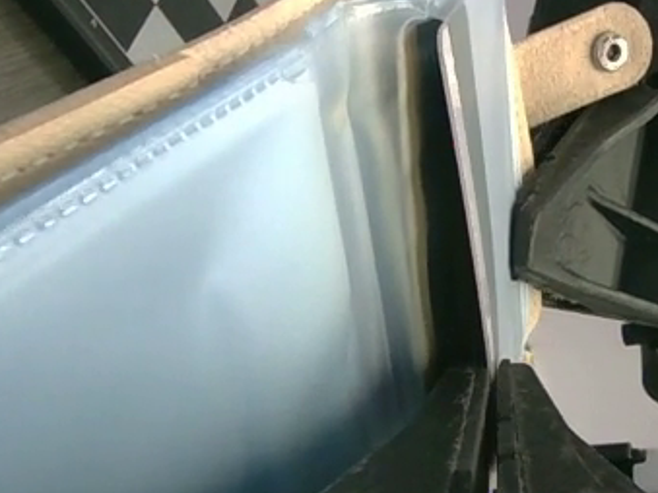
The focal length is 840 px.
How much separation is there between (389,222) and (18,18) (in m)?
0.26

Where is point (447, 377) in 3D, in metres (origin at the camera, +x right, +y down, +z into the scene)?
(0.018, 0.020, 0.124)

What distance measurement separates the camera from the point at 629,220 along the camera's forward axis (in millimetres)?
209

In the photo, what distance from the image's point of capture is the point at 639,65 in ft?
0.68

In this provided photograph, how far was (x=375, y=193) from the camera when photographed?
0.14m

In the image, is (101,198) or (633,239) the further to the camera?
(633,239)

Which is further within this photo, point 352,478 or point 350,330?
point 350,330

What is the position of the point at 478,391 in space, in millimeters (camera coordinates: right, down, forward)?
(22, 21, 118)

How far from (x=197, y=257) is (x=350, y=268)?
3.3 centimetres

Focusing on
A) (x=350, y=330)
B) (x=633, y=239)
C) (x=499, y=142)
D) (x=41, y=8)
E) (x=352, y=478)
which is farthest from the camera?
(x=41, y=8)

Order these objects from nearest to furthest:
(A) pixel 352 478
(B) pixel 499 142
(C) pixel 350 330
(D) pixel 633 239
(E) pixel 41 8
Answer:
(A) pixel 352 478 → (C) pixel 350 330 → (B) pixel 499 142 → (D) pixel 633 239 → (E) pixel 41 8

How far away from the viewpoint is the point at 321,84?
131 millimetres

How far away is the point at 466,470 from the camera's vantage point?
8.9 cm

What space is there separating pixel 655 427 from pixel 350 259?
2.629 ft

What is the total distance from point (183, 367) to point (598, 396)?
81.1 cm

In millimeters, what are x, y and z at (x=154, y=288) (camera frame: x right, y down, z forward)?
(-20, 5, 105)

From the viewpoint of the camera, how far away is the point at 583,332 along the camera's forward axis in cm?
82.6

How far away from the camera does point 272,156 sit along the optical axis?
12.2cm

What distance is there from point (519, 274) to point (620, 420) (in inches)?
29.53

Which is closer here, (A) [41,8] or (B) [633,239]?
(B) [633,239]

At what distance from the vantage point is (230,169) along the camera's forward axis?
11.4 cm

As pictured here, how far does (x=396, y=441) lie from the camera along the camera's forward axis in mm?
100
